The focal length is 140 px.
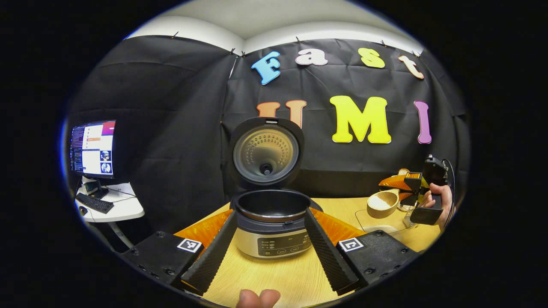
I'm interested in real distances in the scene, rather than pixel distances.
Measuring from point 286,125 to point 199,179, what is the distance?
715mm

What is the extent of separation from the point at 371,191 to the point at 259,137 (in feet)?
2.300

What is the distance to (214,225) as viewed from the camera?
10.2cm

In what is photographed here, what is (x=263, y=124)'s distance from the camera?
332 millimetres

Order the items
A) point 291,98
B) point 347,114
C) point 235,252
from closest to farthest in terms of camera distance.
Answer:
point 235,252 < point 347,114 < point 291,98

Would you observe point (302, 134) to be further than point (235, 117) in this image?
No

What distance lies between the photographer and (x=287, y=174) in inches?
16.24

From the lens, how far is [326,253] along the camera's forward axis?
0.067 meters

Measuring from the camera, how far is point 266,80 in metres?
0.830

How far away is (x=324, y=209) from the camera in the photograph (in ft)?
1.789

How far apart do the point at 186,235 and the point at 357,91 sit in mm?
891

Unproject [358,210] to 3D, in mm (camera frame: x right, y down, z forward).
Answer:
(387, 277, 480)

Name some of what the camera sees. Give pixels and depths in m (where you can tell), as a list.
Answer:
- rice cooker [274, 233]: 0.197 m
- monitor [92, 147]
- glass rice bowl [385, 222]
- wooden spoon [383, 204]

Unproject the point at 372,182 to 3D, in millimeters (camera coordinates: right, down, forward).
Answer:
(548, 166, 593)

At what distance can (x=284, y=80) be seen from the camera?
2.529 feet

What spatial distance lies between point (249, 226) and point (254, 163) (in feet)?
0.696

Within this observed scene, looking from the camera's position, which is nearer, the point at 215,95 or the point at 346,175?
the point at 346,175

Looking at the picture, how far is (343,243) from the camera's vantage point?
0.063 metres
